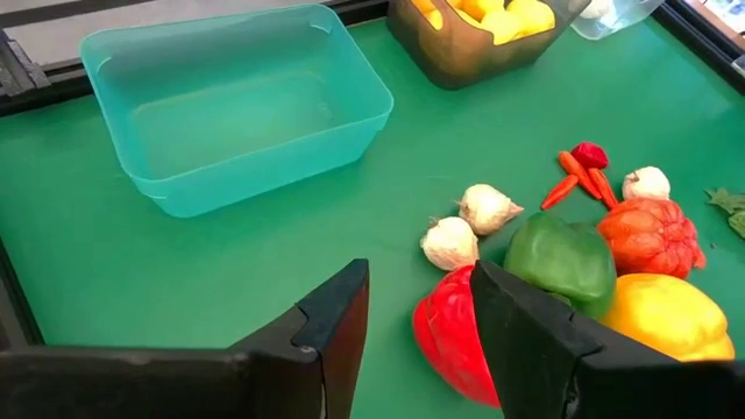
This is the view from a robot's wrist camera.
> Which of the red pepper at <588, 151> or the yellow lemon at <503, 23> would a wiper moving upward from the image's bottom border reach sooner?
the red pepper
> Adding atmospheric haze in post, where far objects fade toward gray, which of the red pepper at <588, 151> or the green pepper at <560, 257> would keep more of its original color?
the green pepper
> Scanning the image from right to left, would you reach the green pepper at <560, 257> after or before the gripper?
before
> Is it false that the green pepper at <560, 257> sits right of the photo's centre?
no
